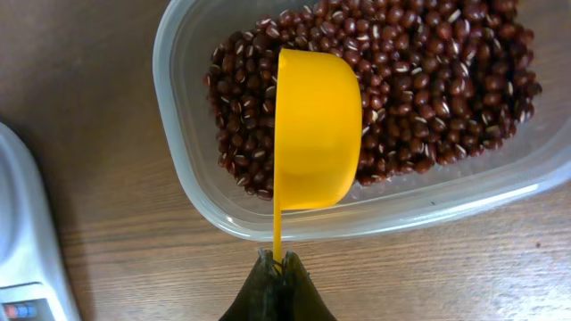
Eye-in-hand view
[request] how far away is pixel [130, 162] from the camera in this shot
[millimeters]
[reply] 232 millimeters
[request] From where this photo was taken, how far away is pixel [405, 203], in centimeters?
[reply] 10.2 centimeters
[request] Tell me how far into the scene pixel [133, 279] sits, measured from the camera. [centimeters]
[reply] 23.8 centimeters
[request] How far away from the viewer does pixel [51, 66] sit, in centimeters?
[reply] 25.5 centimeters
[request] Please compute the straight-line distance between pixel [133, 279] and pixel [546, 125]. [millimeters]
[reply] 298 millimeters
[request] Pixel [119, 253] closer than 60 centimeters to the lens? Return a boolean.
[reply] True
